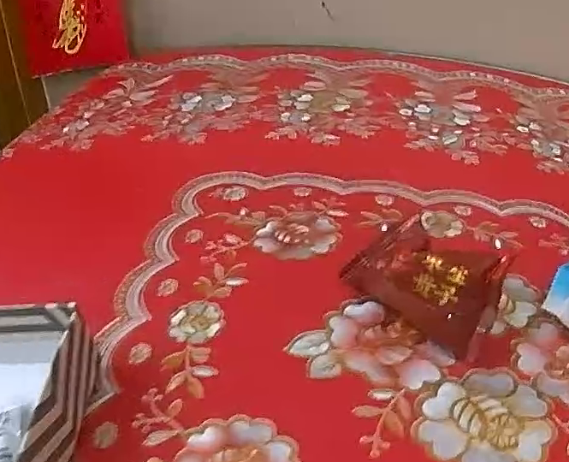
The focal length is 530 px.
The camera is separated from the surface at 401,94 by 47.7 cm.
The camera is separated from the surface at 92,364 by 21.5 cm.
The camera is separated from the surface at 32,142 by 45.1 cm.
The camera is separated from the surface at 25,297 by 27.3 cm.
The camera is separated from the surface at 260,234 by 30.0 cm.
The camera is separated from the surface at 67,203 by 35.0 cm.
